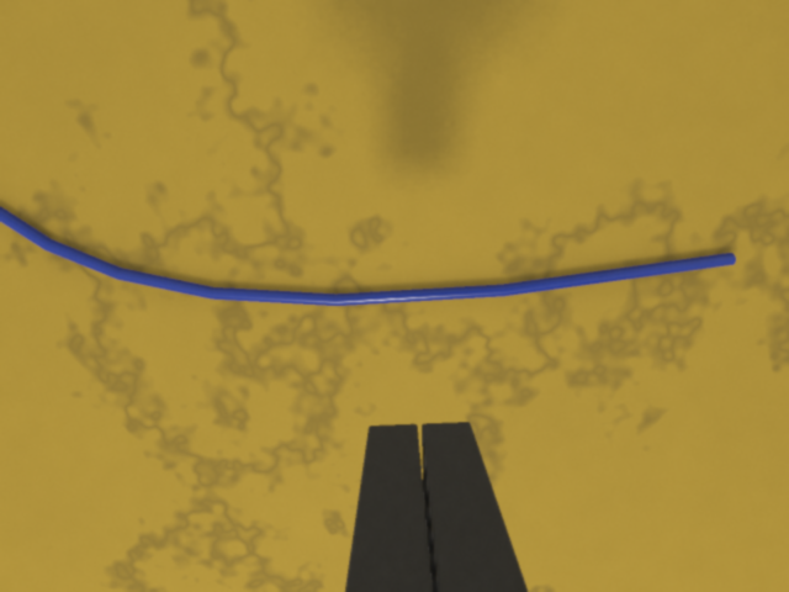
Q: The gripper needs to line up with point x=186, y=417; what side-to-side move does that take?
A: 8.2 cm to the left.
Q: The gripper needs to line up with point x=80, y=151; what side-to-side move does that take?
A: 10.5 cm to the left.
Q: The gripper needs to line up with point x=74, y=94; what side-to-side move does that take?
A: 10.4 cm to the left.
